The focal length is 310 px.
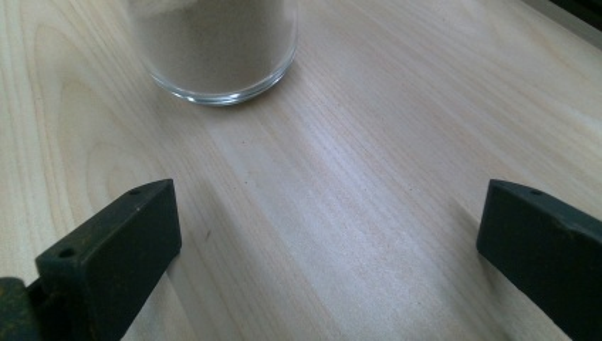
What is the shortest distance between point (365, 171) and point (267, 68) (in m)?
0.03

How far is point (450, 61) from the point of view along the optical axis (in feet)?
0.27

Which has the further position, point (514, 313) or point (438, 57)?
point (438, 57)

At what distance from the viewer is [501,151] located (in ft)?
0.23

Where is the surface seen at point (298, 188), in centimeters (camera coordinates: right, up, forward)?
(0.0, -0.4, 6.4)

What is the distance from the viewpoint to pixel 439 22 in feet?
0.29

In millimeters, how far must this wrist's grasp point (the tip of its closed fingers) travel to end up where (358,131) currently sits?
45

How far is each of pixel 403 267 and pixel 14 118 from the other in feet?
0.30

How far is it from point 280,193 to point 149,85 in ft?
0.15

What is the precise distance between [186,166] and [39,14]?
7.3 cm

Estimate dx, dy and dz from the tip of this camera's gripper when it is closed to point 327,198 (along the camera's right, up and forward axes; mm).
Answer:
(-3, 1, -49)

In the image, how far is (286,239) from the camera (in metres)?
0.06

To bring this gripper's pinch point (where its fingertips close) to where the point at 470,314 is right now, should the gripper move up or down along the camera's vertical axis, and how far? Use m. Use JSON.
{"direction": "down", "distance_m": 0.018}

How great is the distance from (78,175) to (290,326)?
0.05 m

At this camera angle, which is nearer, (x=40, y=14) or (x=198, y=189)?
(x=198, y=189)

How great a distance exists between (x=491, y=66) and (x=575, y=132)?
25mm

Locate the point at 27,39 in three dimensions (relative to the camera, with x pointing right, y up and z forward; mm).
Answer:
(-75, 36, 85)

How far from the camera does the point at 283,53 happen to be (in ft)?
0.25

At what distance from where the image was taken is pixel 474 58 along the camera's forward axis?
0.268 feet

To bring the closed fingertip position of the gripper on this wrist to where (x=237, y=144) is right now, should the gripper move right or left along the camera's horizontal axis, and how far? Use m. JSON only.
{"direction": "left", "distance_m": 0.023}

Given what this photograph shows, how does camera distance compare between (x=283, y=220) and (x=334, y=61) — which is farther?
(x=334, y=61)

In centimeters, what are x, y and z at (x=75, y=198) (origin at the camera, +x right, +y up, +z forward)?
(-4.6, -0.6, 6.3)

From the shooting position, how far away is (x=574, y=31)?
8.7 centimetres

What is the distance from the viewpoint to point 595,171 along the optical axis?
0.07 metres

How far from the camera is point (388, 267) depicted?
0.186ft
